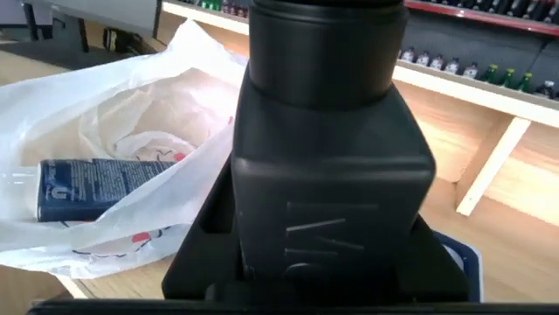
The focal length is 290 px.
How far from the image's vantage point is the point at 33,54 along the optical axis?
62.1cm

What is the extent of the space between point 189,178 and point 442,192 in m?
0.408

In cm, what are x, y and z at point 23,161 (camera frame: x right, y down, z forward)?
(-25.4, 0.1, 28.1)

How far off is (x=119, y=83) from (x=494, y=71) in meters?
1.995

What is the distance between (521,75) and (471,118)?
5.482 ft

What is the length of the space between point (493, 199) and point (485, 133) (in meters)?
0.104

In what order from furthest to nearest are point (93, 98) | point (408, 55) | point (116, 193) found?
1. point (408, 55)
2. point (93, 98)
3. point (116, 193)

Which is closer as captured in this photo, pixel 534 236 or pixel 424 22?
pixel 534 236

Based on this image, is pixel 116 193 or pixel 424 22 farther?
pixel 424 22

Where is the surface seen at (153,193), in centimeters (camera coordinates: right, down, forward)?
(-8.9, 2.4, 20.2)

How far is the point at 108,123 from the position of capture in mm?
365

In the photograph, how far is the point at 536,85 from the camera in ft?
5.278

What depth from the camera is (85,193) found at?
24.0 centimetres

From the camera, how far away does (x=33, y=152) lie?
294 mm

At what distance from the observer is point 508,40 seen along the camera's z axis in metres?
1.614

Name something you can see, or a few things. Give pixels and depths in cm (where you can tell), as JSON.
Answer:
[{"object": "bottle", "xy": [423, 59]}, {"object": "bag", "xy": [104, 131], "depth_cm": 36.2}]

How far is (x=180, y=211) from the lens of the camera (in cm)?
21.5

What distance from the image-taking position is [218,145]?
9.14 inches
